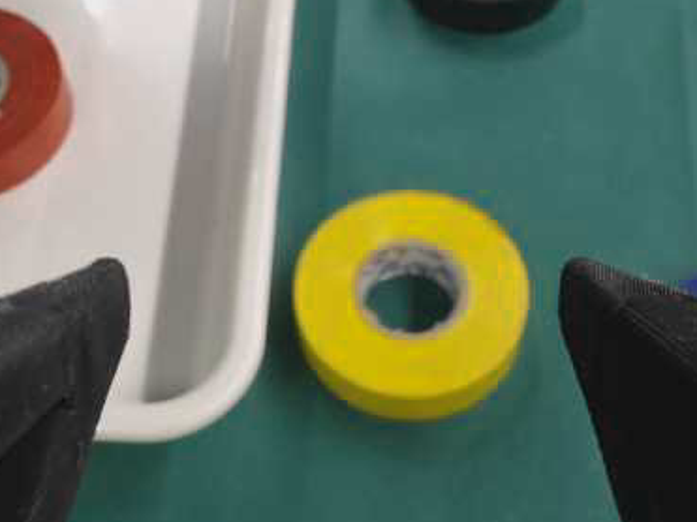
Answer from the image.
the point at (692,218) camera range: 42 centimetres
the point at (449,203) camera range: 40 centimetres
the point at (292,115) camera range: 44 centimetres
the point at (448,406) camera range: 37 centimetres
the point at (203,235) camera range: 41 centimetres
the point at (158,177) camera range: 42 centimetres
